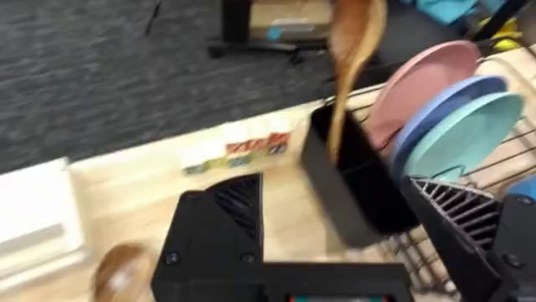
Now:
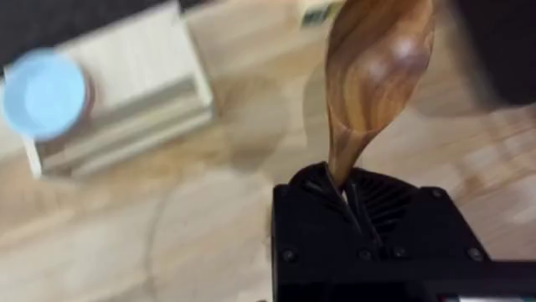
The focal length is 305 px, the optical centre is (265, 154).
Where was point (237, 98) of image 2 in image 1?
[117, 237]
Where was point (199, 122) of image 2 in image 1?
[71, 262]
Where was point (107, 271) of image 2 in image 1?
out of view
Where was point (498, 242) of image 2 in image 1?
out of view
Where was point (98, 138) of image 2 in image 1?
out of view
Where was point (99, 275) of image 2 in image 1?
out of view
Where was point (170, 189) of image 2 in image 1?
out of view
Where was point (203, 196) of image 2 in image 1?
out of view
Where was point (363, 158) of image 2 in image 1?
hidden
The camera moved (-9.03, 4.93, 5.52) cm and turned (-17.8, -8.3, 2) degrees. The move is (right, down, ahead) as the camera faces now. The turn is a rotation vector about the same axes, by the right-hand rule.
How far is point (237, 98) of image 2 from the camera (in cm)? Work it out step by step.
In image 1: (117, 237)
Lens distortion: small
Without the rotation = (117, 237) rotated by (17.8, 8.3, -2) degrees = (174, 142)
Disparity in x = 174 - 237 = -63 px
Pixels from centre = 174 - 265 = -91 px
Depth = (focal length · move right - pixels from centre · move ahead) / disparity = (305 · (-9.03) - (-91) · 5.52) / (-63) = (-2754.15 - (-502.32)) / (-63) = -2251.83 / (-63) = 35.7 cm
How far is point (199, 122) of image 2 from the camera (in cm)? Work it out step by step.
In image 1: (71, 262)
Lens distortion: small
Without the rotation = (71, 262) rotated by (17.8, 8.3, -2) degrees = (139, 164)
Disparity in x = 139 - 199 = -60 px
Pixels from centre = 139 - 265 = -126 px
Depth = (focal length · move right - pixels from centre · move ahead) / disparity = (305 · (-9.03) - (-126) · 5.52) / (-60) = (-2754.15 - (-695.52)) / (-60) = -2058.63 / (-60) = 34.3 cm
